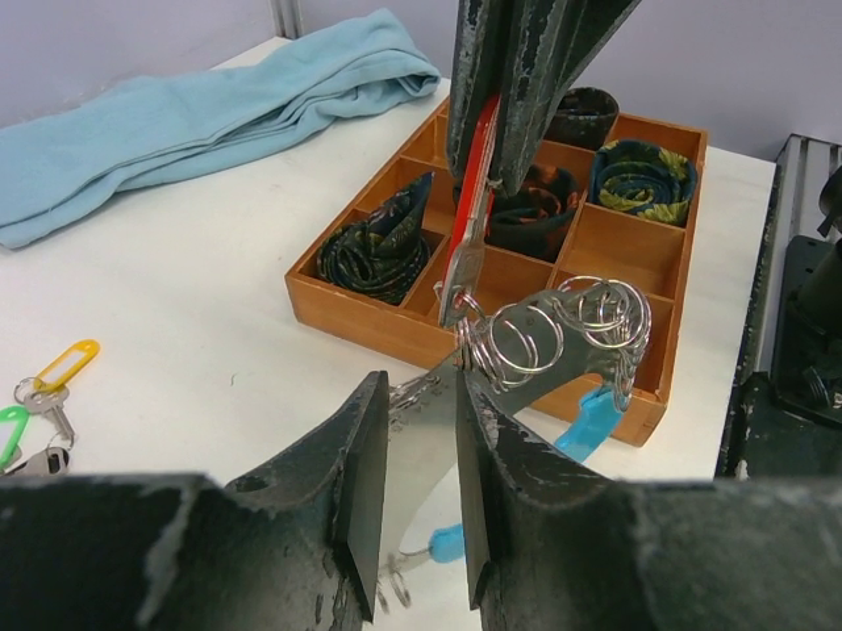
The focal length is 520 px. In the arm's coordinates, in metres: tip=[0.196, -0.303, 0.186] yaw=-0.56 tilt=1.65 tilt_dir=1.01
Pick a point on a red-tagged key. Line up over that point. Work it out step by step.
Red-tagged key: pixel (470, 197)
Where the gripper would land: (422, 417)
Gap right in the image ≈ 0.012 m
Gap up in the image ≈ 0.005 m
Image right, in the arm's axes = (cos(yaw), sin(yaw)) = (cos(-0.56), sin(-0.56)) = (0.847, -0.531)
Image up, in the arm's axes = (-sin(yaw), cos(yaw)) = (0.531, 0.847)
Move = gap right × image right + gap up × image up = 0.012 × (0.847, -0.531) + 0.005 × (0.531, 0.847) = (0.013, -0.002) m
Target = tip + move = (0.196, -0.303) + (0.013, -0.002) = (0.209, -0.305) m
Length of the move = √(0.013² + (-0.002)²) = 0.013 m
Lined up before moving (within 0.02 m)? 0.013 < 0.02, so yes
